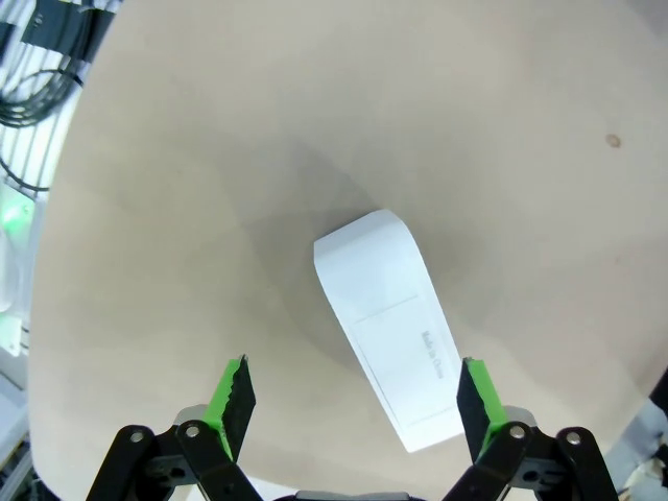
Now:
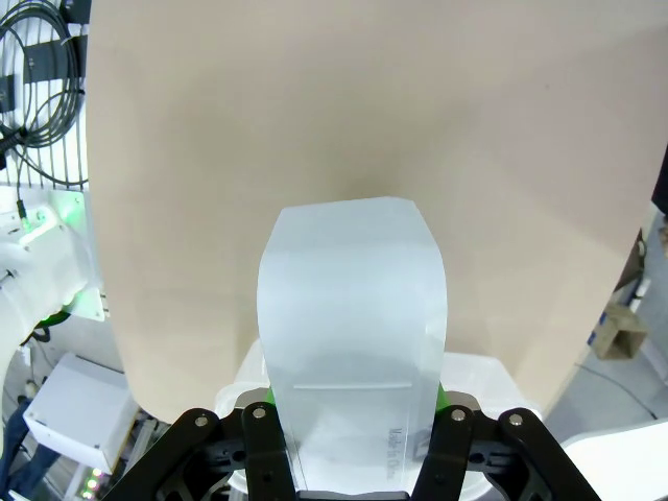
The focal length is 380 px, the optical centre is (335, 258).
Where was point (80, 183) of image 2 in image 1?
[36, 189]
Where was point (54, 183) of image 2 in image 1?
[8, 175]
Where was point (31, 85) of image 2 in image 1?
[27, 46]
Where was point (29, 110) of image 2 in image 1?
[14, 75]
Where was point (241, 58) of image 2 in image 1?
[314, 121]
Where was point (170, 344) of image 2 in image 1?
[94, 435]
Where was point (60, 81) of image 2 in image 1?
[58, 56]
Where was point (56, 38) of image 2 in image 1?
[77, 2]
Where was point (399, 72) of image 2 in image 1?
[493, 209]
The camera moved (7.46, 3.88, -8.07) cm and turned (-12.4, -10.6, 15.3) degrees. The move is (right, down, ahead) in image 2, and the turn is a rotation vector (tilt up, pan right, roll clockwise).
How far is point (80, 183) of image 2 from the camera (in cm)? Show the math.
Same point in image 1: (36, 189)
Lens distortion: too large to triangulate
Estimated depth ≈ 46.9 cm
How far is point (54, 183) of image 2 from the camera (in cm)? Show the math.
Same point in image 1: (8, 175)
Lens distortion: too large to triangulate
Estimated depth ≈ 46.8 cm
